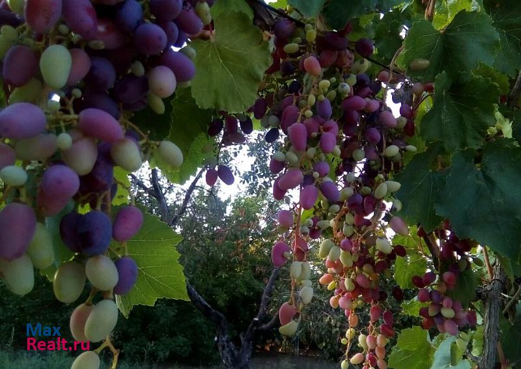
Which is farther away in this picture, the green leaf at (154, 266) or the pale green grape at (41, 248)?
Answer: the green leaf
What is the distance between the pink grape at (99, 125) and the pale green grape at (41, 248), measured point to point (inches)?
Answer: 2.8 inches
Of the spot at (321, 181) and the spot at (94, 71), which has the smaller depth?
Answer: the spot at (94, 71)
